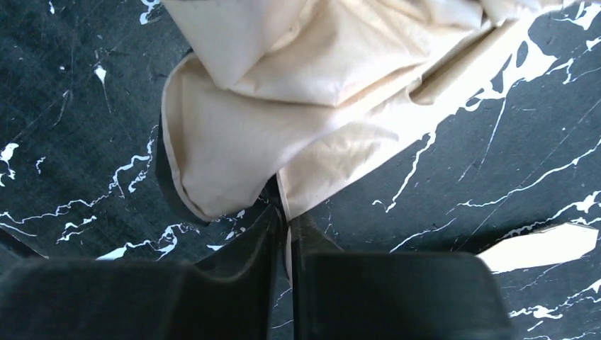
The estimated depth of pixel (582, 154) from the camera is 15 cm.
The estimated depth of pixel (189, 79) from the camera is 8 cm.
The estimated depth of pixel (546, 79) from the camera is 13 cm.
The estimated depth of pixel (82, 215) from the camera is 15 cm.
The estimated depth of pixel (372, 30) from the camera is 8 cm.
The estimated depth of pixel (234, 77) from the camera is 7 cm.
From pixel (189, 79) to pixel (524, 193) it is 16 cm.
